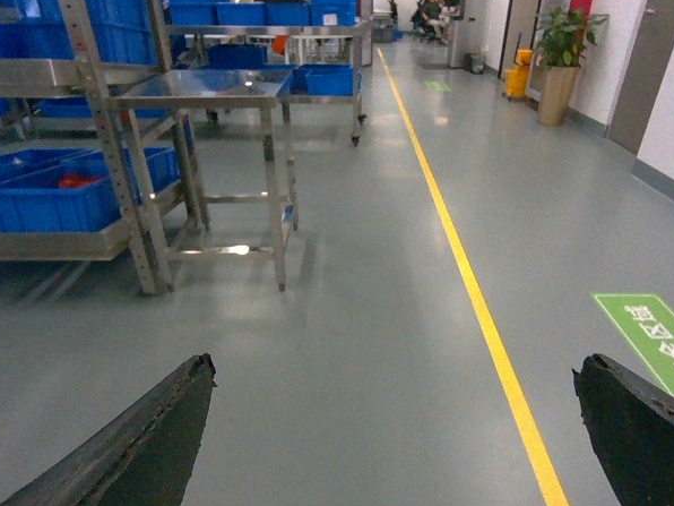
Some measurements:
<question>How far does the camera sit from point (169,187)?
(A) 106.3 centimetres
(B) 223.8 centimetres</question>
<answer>B</answer>
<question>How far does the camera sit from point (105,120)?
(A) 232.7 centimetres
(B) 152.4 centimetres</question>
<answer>B</answer>
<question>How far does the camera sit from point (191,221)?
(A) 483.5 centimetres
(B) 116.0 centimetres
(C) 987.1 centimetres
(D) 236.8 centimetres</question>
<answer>D</answer>
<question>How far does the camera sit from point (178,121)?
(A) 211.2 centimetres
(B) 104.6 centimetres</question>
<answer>A</answer>
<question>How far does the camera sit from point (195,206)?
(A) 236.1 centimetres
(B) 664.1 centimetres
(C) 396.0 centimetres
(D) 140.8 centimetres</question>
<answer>A</answer>
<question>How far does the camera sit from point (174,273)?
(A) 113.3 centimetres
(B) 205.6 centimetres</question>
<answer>B</answer>
